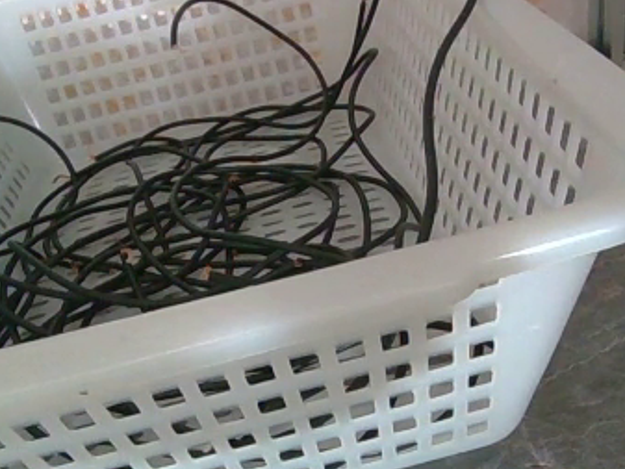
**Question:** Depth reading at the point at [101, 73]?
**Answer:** approx. 42.9 cm

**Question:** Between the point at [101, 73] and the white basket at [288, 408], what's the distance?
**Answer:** approx. 31.5 cm

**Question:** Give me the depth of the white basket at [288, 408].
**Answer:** approx. 17.1 cm

